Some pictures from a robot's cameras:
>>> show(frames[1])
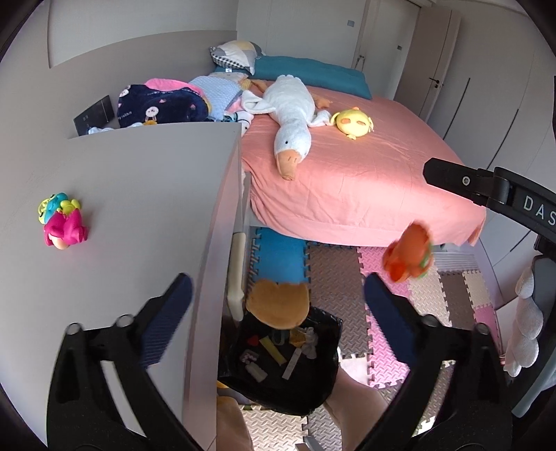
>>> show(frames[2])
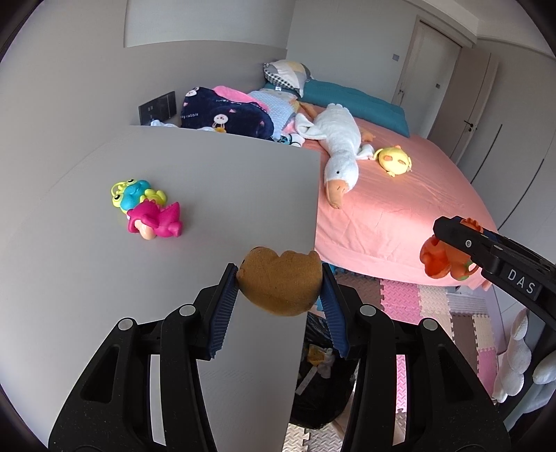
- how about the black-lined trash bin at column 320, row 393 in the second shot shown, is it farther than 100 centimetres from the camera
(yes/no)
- no
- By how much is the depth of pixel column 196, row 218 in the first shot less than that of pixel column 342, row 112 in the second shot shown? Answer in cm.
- 87.1 centimetres
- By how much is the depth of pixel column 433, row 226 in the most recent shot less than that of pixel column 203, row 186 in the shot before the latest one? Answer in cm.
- 10.2 centimetres
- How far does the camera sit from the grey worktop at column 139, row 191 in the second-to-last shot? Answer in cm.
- about 22.6 centimetres
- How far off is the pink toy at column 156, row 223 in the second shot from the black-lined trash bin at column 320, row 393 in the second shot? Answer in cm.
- about 84.8 centimetres
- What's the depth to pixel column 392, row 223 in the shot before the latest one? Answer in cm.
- about 94.9 centimetres
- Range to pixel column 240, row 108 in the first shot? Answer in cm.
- about 87.7 centimetres
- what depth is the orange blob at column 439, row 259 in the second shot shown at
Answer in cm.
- about 13.5 centimetres
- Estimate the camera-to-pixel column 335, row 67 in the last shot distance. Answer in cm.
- about 219.8 centimetres
